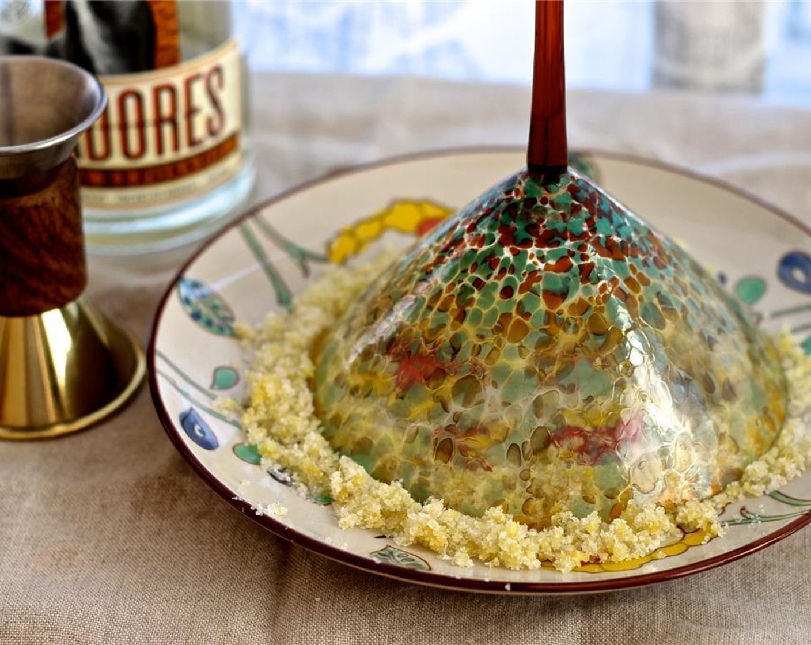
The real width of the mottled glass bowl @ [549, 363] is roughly 0.11 metres.
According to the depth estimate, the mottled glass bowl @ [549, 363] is 0.44 metres from the camera.
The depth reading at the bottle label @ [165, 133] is 0.57 metres.
